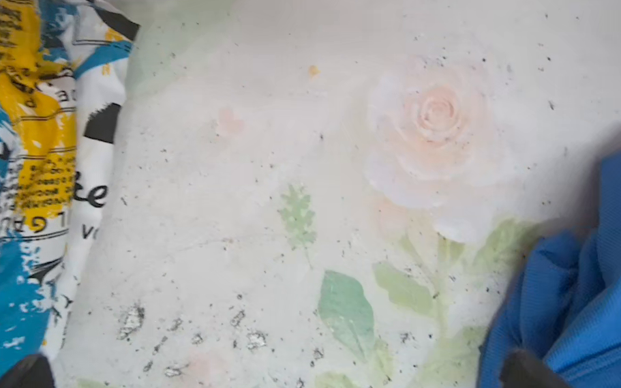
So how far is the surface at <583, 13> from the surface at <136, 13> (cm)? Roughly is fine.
approx. 31 cm
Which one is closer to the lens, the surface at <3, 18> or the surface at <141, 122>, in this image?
the surface at <3, 18>
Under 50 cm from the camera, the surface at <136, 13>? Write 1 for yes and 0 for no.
1
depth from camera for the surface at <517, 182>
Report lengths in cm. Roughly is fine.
approx. 32 cm
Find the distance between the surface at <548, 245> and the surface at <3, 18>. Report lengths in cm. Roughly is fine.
approx. 33 cm
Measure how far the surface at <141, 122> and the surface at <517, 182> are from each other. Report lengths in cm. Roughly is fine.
approx. 24 cm
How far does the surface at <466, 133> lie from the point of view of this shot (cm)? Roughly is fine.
approx. 31 cm
